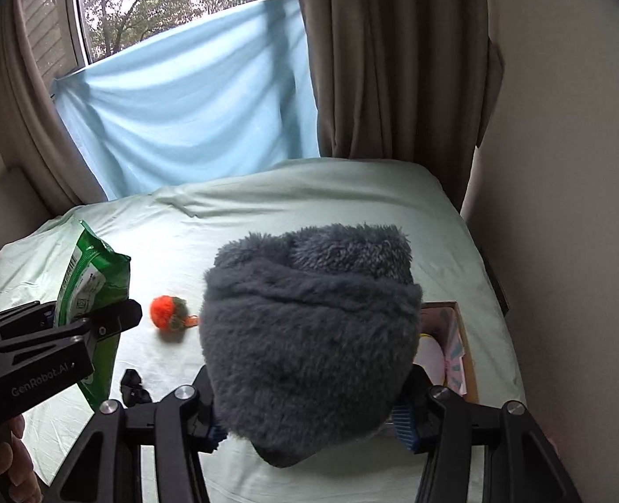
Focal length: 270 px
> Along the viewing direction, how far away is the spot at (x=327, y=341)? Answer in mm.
The camera is 69 mm from the spot at (x=327, y=341).
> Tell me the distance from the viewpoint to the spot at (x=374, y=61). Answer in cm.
It's about 59.6 cm away.
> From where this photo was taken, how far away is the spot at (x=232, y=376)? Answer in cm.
About 6.9 cm.
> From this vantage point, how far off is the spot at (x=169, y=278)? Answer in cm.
About 59.8 cm from the camera.
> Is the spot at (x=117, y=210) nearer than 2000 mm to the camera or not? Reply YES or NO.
YES
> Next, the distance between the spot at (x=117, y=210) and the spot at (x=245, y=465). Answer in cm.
I get 98.6 cm.
